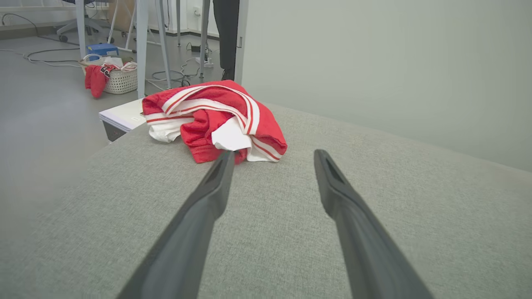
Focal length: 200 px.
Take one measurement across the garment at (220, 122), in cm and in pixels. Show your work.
Actual span: about 19.5 cm
Endpoints: (149, 126), (275, 119)
Span in pixels = sqrt((275 - 149)^2 + (126 - 119)^2) = 126 px
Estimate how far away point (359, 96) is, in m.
0.653
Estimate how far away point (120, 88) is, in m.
1.147
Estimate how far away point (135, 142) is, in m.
0.315
